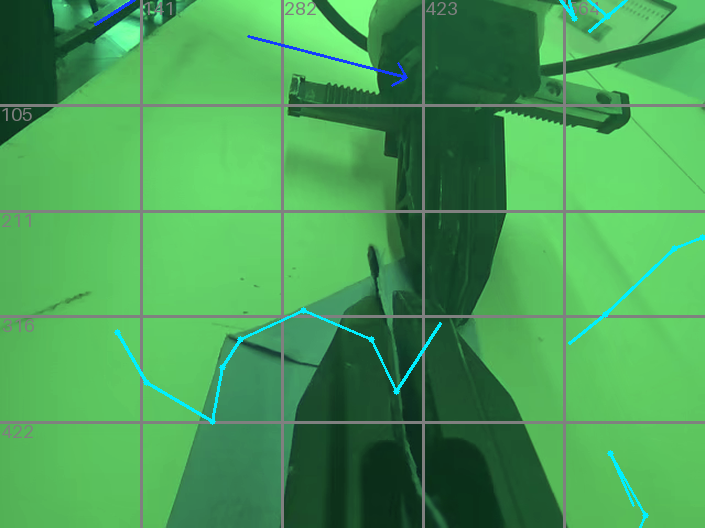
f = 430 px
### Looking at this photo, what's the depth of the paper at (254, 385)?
About 0.108 meters from the camera.

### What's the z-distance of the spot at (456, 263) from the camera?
Its depth is about 0.132 meters.

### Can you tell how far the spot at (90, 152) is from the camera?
About 0.140 meters.

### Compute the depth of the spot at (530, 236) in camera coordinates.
Roughly 0.192 meters.

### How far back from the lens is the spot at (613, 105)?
0.151 meters.

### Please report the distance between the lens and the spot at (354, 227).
Around 0.156 meters.

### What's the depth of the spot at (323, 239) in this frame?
That's 0.147 meters.

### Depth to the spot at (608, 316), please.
It's 0.172 meters away.

